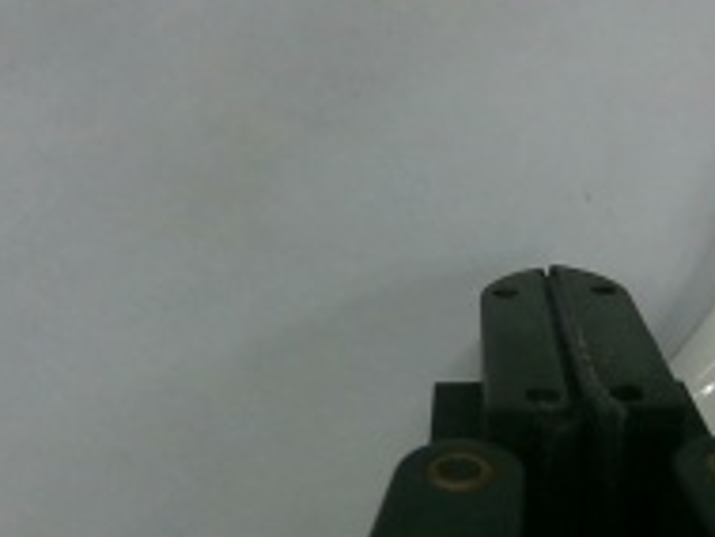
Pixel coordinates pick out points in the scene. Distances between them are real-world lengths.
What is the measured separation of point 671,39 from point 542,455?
0.229 feet

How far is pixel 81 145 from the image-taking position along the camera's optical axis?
0.395 ft

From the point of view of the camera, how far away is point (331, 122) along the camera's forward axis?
0.382 feet

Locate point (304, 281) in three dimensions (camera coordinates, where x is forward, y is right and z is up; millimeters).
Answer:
(114, -7, -2)

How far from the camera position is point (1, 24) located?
124 mm

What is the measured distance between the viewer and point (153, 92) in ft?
0.395

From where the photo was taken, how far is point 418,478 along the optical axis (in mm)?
66

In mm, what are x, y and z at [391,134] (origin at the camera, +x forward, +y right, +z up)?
(115, 5, 19)

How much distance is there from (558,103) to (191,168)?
2.03 inches

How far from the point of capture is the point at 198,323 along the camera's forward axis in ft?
0.377

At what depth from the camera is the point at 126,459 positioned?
0.373 feet

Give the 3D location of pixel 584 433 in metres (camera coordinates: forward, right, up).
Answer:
(0.072, 0.021, -0.015)

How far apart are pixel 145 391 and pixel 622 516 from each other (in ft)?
0.223

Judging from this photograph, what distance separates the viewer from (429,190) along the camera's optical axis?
11.3cm

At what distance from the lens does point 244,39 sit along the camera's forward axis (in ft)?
0.392

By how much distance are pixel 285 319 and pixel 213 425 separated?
0.017 m

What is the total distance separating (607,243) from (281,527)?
5.8 centimetres

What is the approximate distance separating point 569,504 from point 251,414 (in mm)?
52
